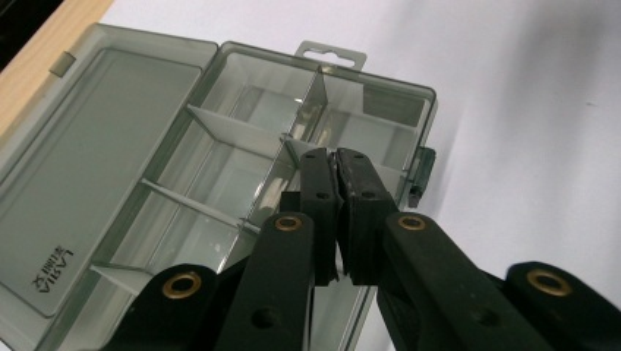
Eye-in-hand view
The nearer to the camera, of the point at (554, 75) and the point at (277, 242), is the point at (277, 242).
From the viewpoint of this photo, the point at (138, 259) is 19.2 cm away.
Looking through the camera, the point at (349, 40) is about 23.2 cm away.
